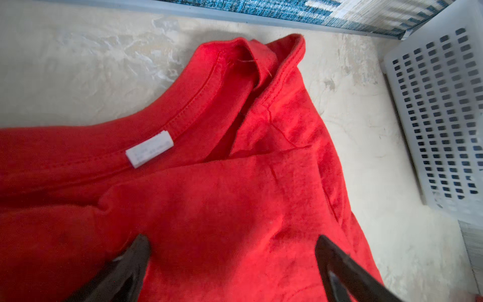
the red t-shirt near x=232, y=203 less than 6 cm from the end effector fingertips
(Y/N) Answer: Y
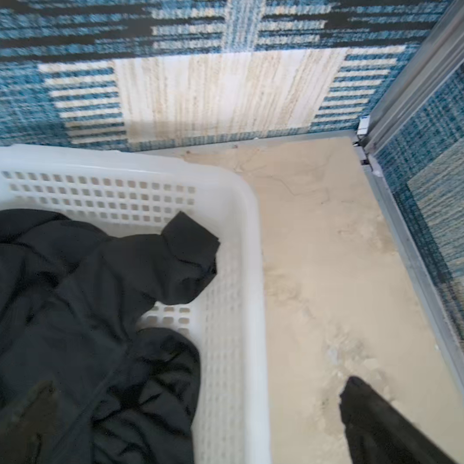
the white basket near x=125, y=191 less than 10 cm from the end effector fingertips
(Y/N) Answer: N
